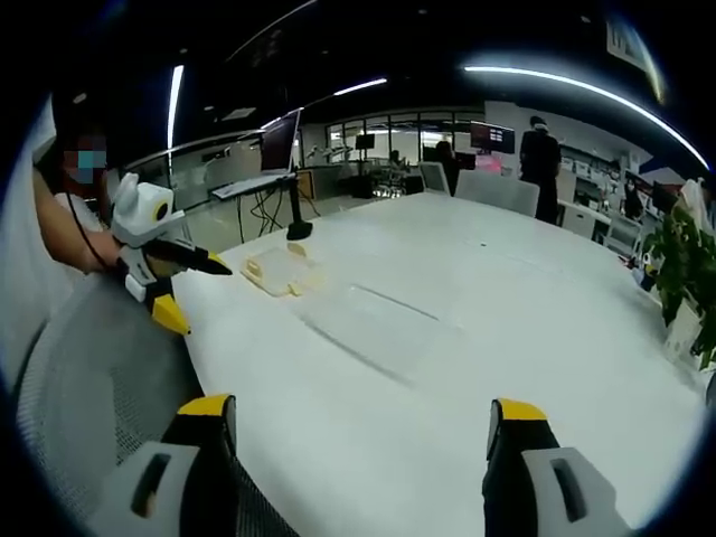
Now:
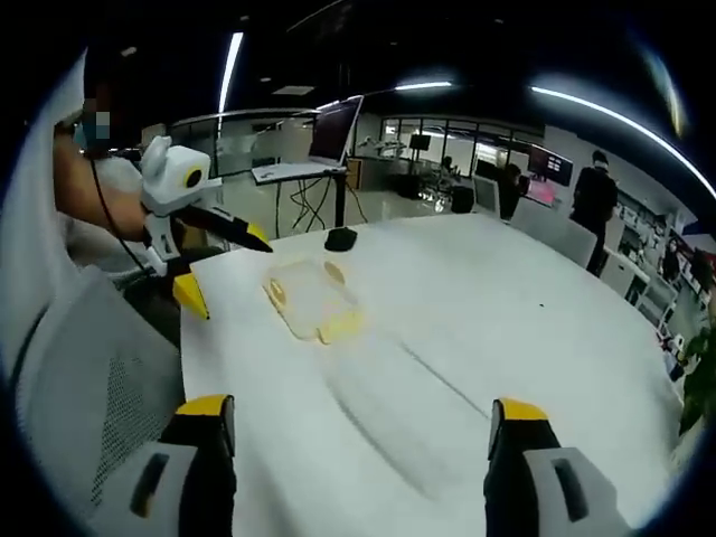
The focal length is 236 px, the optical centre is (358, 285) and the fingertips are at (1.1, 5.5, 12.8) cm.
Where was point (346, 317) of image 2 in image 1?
[312, 277]
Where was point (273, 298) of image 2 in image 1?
[250, 275]
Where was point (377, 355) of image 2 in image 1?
[340, 295]
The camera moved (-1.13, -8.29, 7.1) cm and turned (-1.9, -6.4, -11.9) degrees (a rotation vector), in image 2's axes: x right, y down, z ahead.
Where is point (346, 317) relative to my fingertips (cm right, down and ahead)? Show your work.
In image 1: (312, 277)
Lens distortion: small
With the camera's turn undone = (312, 277) rotated by (1.9, 6.4, 11.9) degrees = (342, 263)
Parallax in y = 263 − 317 = -54 px
Pixels from centre = 263 − 285 = -22 px
Depth = (focal length × move down − pixels from centre × move ahead) ÷ parallax = (236 × (-8.29) − (-22) × 7.1) ÷ (-54) = (-1956.44 − (-156.2)) ÷ (-54) = -1800.24 ÷ (-54) = 33.3 cm
Right of the camera = (x − centre x) × depth ÷ focal length = (346 − 358) × 33.3 ÷ 236 = -1.7 cm
Down from the camera = (y − centre y) × depth ÷ focal length = (317 − 285) × 33.3 ÷ 236 = 4.5 cm
From the fingertips = (right, down, depth) − fingertips = (-1.7, 4.5, 33.3) − (1.1, 5.5, 12.8) = (-2.8, -1.0, 20.5) cm
If I closed now, would that point be between the fingertips? no
